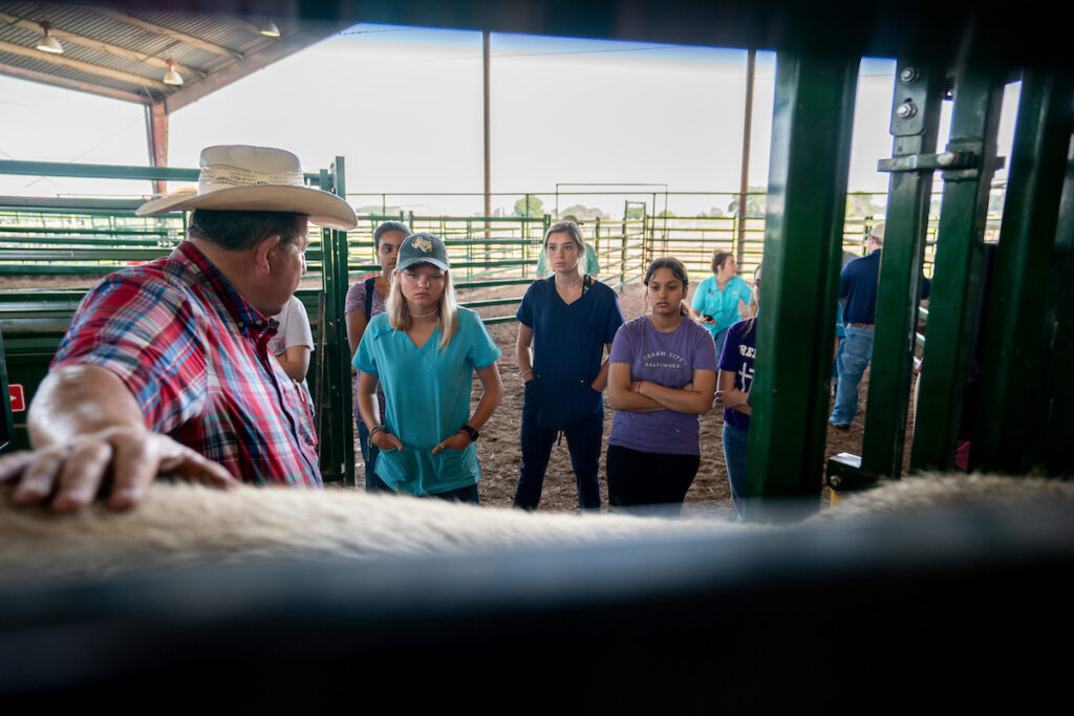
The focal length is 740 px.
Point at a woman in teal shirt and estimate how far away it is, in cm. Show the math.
Pixel: (428, 377)
Edge pixels: (419, 234), (434, 496)
Size in pixels = √((434 - 419)² + (496 - 234)²) = 262 px
Real size ≈ 94.4 cm
Depth = focal length × real size / size in pixels = 740 × 94.4 / 262 = 266.6 cm
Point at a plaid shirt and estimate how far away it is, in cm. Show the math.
Pixel: (197, 366)
Edge pixels: (103, 280), (320, 480)
Size in pixels = √((320 - 103)² + (480 - 280)²) = 295 px
Real size ≈ 55.8 cm
Depth = focal length × real size / size in pixels = 740 × 55.8 / 295 = 140.0 cm
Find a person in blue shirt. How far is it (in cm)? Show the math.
Pixel: (564, 365)
Edge pixels: (534, 508), (571, 221)
Size in pixels = √((571 - 534)² + (508 - 221)²) = 289 px
Real size ≈ 124.6 cm
Depth = focal length × real size / size in pixels = 740 × 124.6 / 289 = 319.0 cm
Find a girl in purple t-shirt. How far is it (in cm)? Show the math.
Pixel: (659, 394)
Edge pixels: (647, 503), (673, 259)
Size in pixels = √((673 - 647)² + (503 - 259)²) = 245 px
Real size ≈ 94.7 cm
Depth = focal length × real size / size in pixels = 740 × 94.7 / 245 = 286.0 cm
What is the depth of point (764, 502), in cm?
117.2
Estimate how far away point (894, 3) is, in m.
0.911
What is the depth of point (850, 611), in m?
0.647
